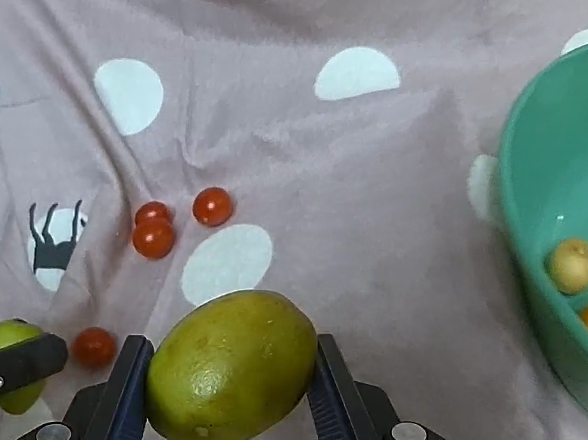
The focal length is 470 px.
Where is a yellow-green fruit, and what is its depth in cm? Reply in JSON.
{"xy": [231, 371], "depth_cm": 10.0}
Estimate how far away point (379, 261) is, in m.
0.250
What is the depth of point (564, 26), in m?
0.283
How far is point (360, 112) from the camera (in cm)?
31.7
